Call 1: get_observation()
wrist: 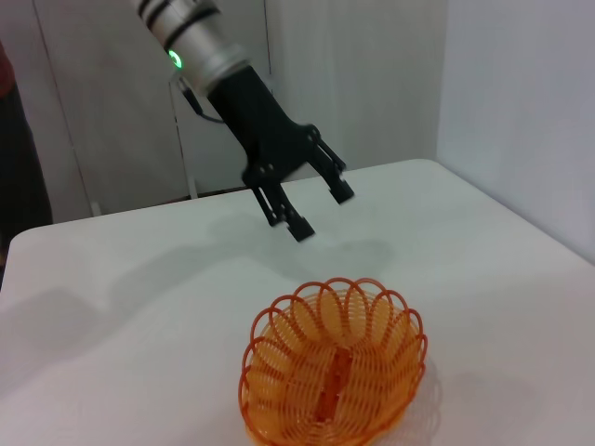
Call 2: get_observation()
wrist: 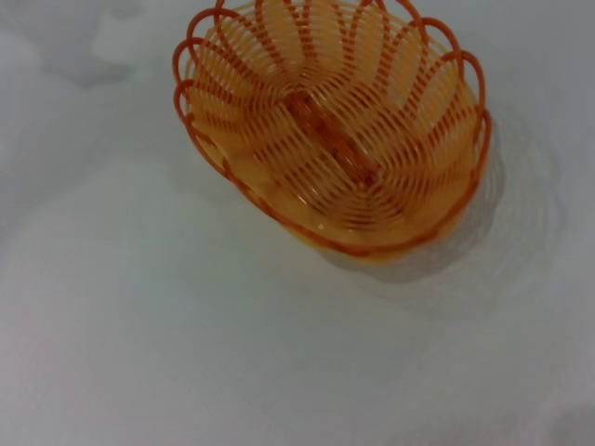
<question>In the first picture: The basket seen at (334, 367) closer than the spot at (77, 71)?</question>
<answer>Yes.</answer>
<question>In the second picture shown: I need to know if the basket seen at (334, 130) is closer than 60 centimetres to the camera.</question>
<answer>Yes.</answer>
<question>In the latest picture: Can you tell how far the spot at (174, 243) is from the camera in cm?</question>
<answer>The distance between the camera and the spot at (174, 243) comes out to 32.3 centimetres.</answer>
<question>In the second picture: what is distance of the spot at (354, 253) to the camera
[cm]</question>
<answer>Seen from the camera, the spot at (354, 253) lies at a depth of 24.4 centimetres.</answer>
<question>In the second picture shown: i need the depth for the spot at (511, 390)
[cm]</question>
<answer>In camera coordinates, the spot at (511, 390) has a depth of 25.5 centimetres.</answer>
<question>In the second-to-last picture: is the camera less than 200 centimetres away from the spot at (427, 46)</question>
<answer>Yes.</answer>
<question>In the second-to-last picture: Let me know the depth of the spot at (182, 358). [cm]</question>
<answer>The scene depth at the spot at (182, 358) is 51.2 centimetres.</answer>
